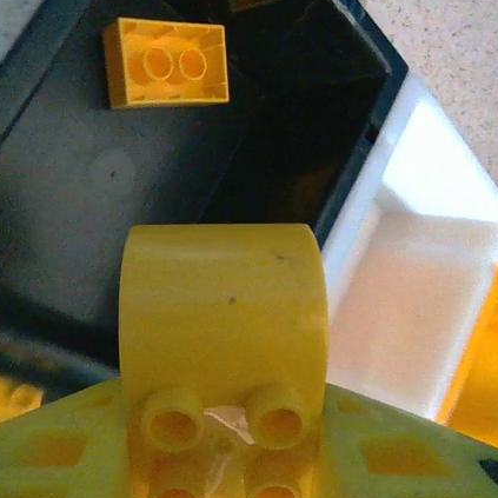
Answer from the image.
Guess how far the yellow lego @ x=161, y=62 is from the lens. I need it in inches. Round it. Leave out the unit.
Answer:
7
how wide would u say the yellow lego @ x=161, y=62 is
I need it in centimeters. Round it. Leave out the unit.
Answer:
3
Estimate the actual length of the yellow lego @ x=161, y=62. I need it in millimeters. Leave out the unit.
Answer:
50
